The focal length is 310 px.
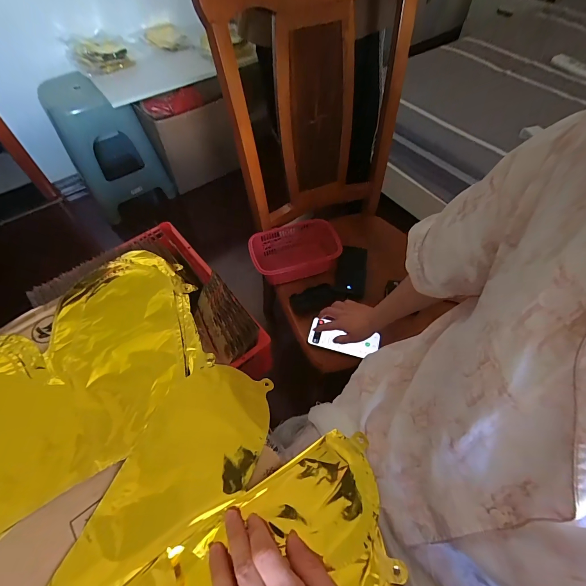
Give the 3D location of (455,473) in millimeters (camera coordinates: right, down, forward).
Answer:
(159, 178, 303)

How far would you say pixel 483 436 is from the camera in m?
0.266

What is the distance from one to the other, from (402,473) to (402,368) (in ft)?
0.432

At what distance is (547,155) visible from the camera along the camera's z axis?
23.1 centimetres

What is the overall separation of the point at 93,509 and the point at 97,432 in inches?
2.49

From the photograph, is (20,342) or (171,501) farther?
(20,342)

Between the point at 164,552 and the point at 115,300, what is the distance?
0.265m

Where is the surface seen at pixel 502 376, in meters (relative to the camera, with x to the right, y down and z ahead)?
(0.160, 0.065, 0.243)

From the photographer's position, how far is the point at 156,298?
0.371 metres

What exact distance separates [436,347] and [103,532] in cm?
37.8

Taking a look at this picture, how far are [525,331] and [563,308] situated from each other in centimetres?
2.7

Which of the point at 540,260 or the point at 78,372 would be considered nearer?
the point at 540,260

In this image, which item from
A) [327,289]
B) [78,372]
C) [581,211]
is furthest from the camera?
[327,289]

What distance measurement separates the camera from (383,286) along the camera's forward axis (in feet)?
2.571

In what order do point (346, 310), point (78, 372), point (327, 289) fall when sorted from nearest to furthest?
1. point (78, 372)
2. point (346, 310)
3. point (327, 289)

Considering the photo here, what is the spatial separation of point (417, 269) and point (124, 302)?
362mm

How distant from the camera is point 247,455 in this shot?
28.1 centimetres

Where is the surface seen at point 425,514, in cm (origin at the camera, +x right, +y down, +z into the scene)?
(14.9, 25.1, 34.7)

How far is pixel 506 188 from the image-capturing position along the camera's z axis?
10.35 inches

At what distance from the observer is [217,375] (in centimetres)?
32.6

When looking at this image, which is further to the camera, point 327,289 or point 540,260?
point 327,289

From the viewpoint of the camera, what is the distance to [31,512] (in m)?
0.248

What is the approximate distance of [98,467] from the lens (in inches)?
10.43
